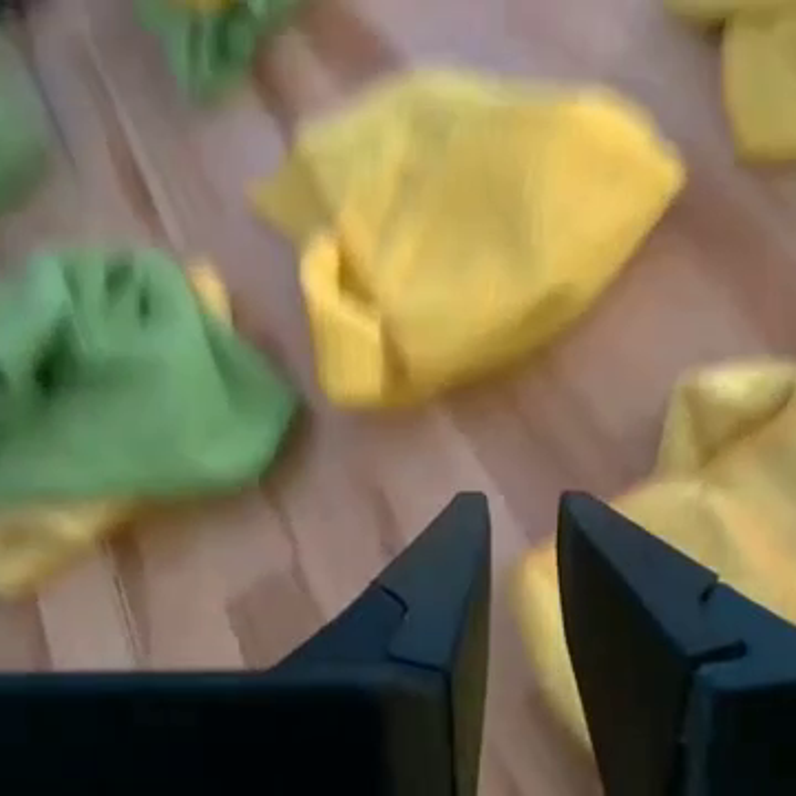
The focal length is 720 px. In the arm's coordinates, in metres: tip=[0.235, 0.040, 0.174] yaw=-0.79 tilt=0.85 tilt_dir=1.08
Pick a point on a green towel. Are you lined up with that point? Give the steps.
Green towel: at (105, 396)
Where the gripper would land if it went straight down: (647, 650)
Offset right in the picture: about -0.224 m
Offset up in the picture: about 0.108 m
Picture right, in the arm's axes = (cos(yaw), sin(yaw)) = (cos(-0.79), sin(-0.79)) = (0.704, -0.710)
Picture up, in the arm's axes = (-sin(yaw), cos(yaw)) = (0.710, 0.704)
Move = offset right * picture right + offset up * picture up = -0.224 * (0.704, -0.710) + 0.108 * (0.710, 0.704) = (-0.081, 0.235) m
Goal = tip + move = (0.235, 0.040) + (-0.081, 0.235) = (0.154, 0.275) m
Distance to move = sqrt((-0.081)^2 + 0.235^2) = 0.249 m
Lined up (within 0.02 m)? 0.249 >= 0.02, so no
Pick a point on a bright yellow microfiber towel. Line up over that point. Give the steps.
Bright yellow microfiber towel: at (467, 200)
Where the gripper would land if it went straight down: (647, 650)
Offset right in the picture: about -0.052 m
Offset up in the picture: about 0.178 m
Picture right, in the arm's axes = (cos(yaw), sin(yaw)) = (cos(-0.79), sin(-0.79)) = (0.704, -0.710)
Picture up, in the arm's axes = (-sin(yaw), cos(yaw)) = (0.710, 0.704)
Move = offset right * picture right + offset up * picture up = -0.052 * (0.704, -0.710) + 0.178 * (0.710, 0.704) = (0.090, 0.162) m
Goal = tip + move = (0.235, 0.040) + (0.090, 0.162) = (0.325, 0.202) m
Distance to move = sqrt(0.090^2 + 0.162^2) = 0.185 m
Already lined up (within 0.02 m)? 0.185 >= 0.02, so no
